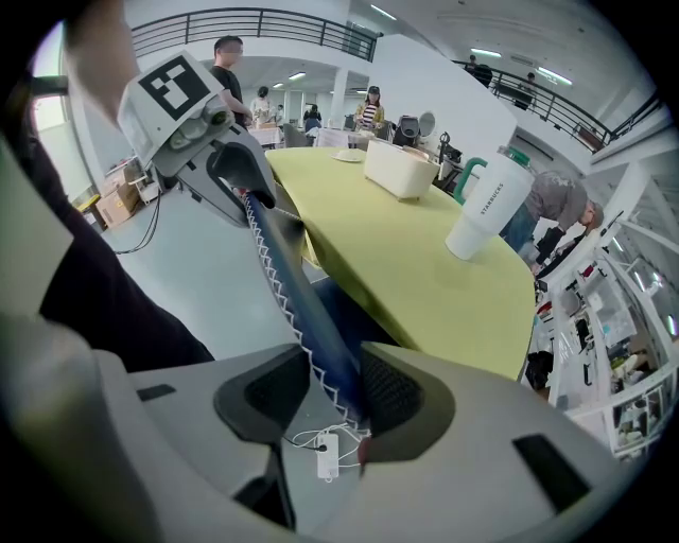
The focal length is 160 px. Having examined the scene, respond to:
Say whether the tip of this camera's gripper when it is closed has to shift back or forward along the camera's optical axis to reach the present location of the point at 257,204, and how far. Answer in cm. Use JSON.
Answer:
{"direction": "forward", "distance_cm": 6.8}

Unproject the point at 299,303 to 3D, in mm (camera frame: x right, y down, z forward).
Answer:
(-25, 26, 105)

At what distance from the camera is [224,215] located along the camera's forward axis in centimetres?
15.2

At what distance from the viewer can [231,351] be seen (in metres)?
0.771

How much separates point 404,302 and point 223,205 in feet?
0.860

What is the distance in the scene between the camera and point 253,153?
157 millimetres

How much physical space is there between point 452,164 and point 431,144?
1025 millimetres

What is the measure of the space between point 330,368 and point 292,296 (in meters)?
0.053

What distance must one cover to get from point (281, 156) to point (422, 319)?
0.769 meters

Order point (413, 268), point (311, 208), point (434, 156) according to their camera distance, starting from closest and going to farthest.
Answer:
point (413, 268)
point (311, 208)
point (434, 156)

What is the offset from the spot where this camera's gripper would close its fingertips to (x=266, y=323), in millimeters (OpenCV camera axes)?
(-438, 320, 826)

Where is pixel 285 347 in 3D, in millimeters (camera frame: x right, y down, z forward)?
(-32, 52, 91)

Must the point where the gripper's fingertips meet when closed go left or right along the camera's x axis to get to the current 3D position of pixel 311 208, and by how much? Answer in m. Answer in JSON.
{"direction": "left", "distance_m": 0.049}

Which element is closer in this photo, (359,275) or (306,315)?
(306,315)

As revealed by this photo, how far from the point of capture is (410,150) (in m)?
0.430

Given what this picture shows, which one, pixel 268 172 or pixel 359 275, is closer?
pixel 268 172

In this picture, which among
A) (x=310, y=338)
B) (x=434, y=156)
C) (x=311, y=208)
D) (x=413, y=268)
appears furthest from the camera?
(x=434, y=156)

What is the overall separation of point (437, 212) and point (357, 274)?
1.261 feet

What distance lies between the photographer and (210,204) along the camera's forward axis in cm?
13.2

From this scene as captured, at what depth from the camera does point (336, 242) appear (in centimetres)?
27.9

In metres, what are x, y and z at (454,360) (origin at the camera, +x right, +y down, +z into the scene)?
(0.160, 0.129, 0.170)

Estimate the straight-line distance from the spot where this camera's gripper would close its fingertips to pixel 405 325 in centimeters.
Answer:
13.8

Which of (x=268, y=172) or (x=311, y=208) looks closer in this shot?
(x=268, y=172)

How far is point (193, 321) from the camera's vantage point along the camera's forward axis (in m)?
0.805

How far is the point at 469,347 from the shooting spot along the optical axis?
181mm

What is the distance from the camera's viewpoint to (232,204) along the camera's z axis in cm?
15.3

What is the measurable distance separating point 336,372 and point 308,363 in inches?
0.77
